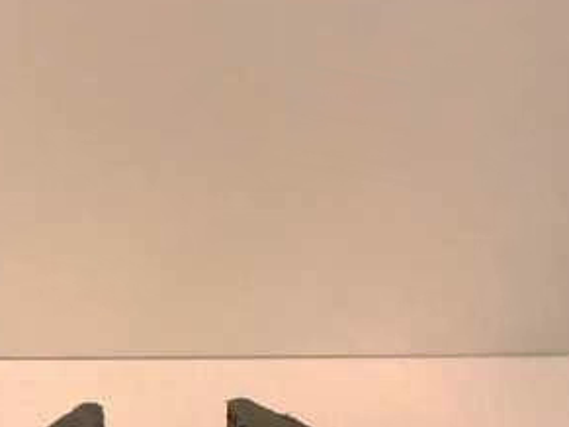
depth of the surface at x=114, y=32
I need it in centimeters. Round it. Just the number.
58

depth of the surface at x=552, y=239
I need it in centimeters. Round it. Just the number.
79

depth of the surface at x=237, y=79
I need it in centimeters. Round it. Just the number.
62

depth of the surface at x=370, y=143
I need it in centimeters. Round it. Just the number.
68

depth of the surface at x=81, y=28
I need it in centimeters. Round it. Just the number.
57

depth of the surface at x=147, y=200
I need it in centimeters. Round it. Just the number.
65

